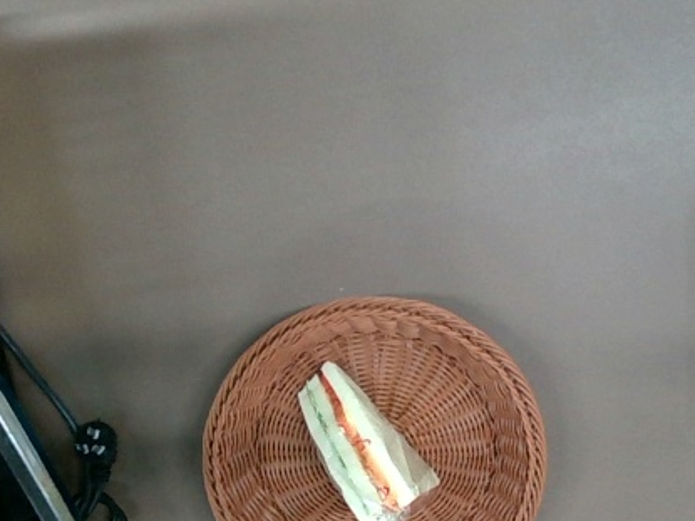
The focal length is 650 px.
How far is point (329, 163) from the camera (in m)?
0.55
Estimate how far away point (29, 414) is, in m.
0.59
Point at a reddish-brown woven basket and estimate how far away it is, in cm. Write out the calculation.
Position in the image: (451, 391)
Edges: (205, 458), (545, 458)
Apparent size = 545 - 205 = 340 px
Real size ≈ 28.8 cm
Depth = focal length · real size / apparent size = 650 · 28.8 / 340 = 55.1 cm
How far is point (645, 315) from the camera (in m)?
0.59
